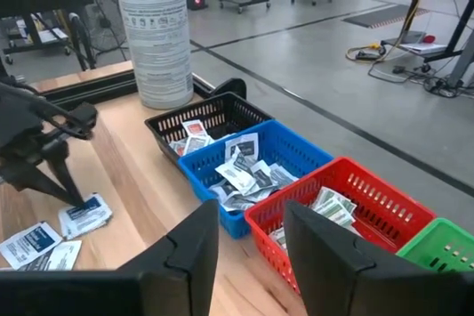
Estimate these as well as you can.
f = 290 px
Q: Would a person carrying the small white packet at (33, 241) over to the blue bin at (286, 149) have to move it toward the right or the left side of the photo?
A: right
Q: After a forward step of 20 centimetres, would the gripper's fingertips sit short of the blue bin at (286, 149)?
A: Yep.
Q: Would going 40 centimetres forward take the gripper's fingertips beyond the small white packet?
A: Yep.
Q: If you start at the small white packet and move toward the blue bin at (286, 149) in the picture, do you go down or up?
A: up
